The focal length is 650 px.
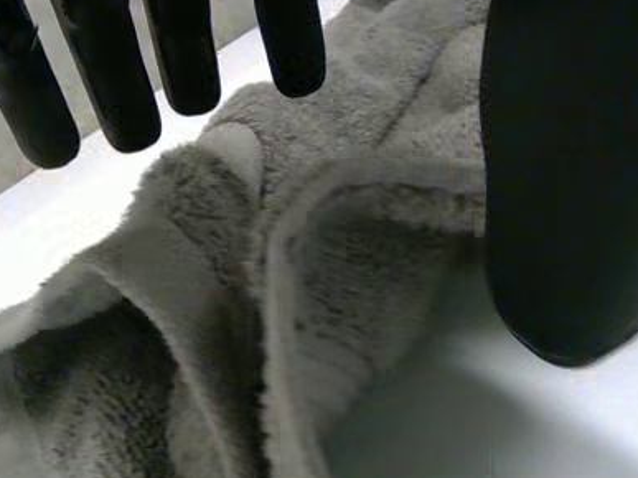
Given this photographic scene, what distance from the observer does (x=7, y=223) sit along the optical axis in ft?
1.754

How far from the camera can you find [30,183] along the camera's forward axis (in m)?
0.596

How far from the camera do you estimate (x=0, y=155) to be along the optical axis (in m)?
0.605

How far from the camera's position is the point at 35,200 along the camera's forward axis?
1.808 feet
